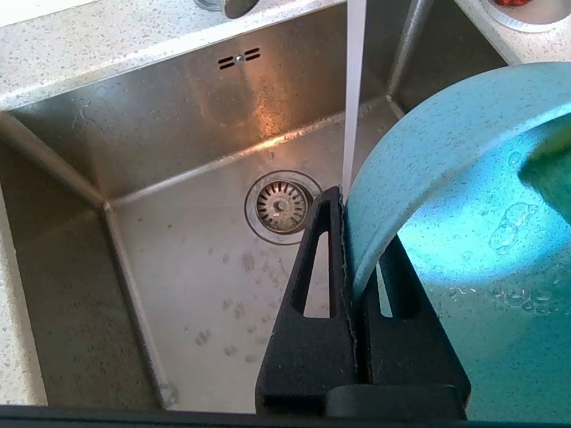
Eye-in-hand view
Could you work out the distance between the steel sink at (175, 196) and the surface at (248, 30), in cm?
27.4 cm
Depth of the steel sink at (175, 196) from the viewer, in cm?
59.7 cm
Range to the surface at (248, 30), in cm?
42.9 cm
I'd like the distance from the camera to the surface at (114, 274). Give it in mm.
537 mm
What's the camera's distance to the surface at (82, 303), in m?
0.414 m
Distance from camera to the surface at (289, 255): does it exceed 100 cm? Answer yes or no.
No
